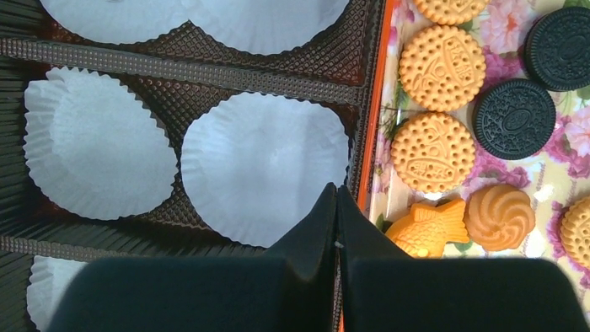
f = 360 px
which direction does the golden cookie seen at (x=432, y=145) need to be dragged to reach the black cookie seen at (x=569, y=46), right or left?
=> right
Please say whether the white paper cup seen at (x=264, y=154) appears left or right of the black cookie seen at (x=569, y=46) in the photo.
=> left
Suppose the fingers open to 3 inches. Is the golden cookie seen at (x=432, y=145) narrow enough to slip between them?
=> yep
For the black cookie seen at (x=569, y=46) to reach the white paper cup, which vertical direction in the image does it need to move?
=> down
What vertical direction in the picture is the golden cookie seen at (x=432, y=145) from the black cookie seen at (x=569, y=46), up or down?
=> down
